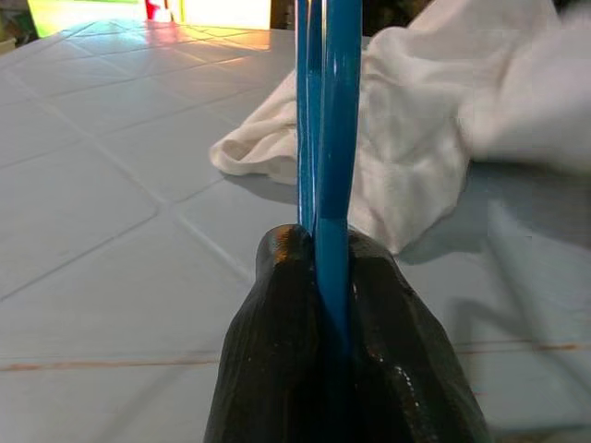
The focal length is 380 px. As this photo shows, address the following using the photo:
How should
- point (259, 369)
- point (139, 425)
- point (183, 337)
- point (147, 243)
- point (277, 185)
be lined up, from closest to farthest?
point (259, 369)
point (139, 425)
point (183, 337)
point (147, 243)
point (277, 185)

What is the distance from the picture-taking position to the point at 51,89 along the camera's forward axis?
0.37m

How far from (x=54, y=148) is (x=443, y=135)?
26.3 centimetres

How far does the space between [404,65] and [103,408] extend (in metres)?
0.26

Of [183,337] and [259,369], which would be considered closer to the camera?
[259,369]

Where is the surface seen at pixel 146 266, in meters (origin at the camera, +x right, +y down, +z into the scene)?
(-0.071, 0.021, 0.177)

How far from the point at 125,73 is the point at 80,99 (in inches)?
3.63

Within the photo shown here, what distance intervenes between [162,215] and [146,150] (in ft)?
0.28

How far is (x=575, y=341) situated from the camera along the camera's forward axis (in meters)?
0.16

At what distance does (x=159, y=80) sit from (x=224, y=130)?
15.8 centimetres

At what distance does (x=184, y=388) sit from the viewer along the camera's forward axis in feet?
0.43

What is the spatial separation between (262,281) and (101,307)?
11.7 cm

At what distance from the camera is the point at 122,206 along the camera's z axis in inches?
8.50

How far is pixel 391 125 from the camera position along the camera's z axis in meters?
0.22

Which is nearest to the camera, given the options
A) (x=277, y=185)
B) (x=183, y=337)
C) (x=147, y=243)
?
(x=183, y=337)

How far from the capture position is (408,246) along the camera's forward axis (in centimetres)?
19.7

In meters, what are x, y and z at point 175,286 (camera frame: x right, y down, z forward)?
(-0.054, 0.029, 0.168)

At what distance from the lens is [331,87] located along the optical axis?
0.07m

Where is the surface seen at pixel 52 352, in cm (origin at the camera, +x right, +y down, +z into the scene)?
(-9.0, 4.8, 13.8)

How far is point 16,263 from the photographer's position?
175 mm

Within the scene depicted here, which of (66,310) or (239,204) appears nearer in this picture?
(66,310)

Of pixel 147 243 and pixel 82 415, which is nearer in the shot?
pixel 82 415

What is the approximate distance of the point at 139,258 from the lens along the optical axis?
0.595 feet
